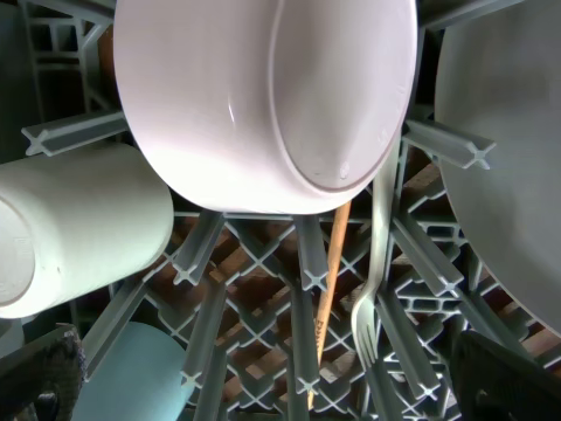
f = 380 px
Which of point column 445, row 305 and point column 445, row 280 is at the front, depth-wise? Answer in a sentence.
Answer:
Of point column 445, row 305 and point column 445, row 280, the one in front from the camera's view is point column 445, row 280.
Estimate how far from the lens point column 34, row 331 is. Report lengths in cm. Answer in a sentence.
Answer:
The distance between the lens and point column 34, row 331 is 21.3 centimetres.
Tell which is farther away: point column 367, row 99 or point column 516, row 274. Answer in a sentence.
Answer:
For point column 367, row 99 versus point column 516, row 274, the deeper object is point column 516, row 274.
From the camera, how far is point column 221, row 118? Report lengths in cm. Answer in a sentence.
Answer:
Point column 221, row 118 appears at a camera distance of 10.1 centimetres.
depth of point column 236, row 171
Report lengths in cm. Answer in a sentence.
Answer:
The z-distance from the camera to point column 236, row 171 is 11.2 centimetres.
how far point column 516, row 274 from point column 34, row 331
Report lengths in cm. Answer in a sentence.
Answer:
Measured in 3D, the distance from point column 516, row 274 to point column 34, row 331 is 25.0 centimetres.
